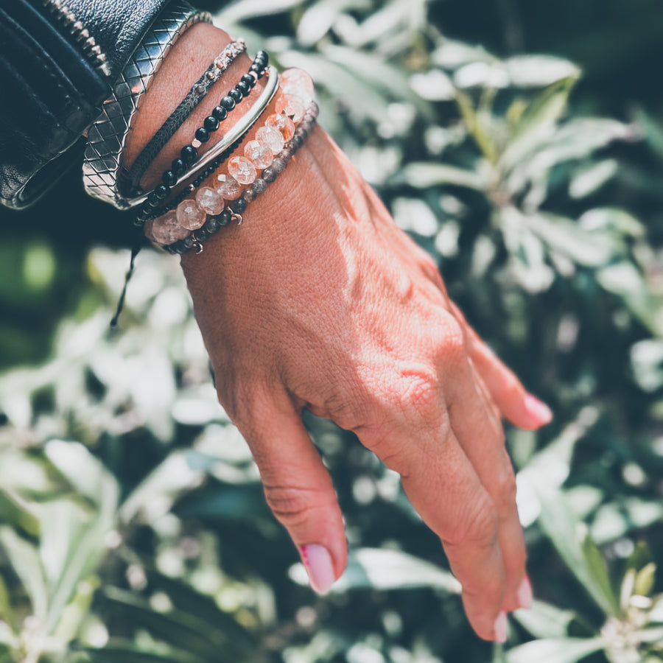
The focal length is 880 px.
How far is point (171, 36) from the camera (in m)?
0.266
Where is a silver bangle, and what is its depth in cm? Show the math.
Pixel: (229, 135)
Edges: (127, 206), (278, 87)
Span in the image = sqrt((278 - 127)^2 + (206 - 87)^2) = 192 px
Physical span: about 5.9 cm
Distance = focal length * physical span / span in the image = 880 * 5.9 / 192 = 27.0 cm
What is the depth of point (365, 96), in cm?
36.6
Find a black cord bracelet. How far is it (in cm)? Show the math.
Pixel: (203, 135)
Edges: (138, 219), (267, 54)
Span in the image = sqrt((267 - 138)^2 + (219 - 54)^2) = 209 px
Physical span: about 6.4 cm
Distance = focal length * physical span / span in the image = 880 * 6.4 / 209 = 26.9 cm
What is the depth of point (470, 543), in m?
0.287
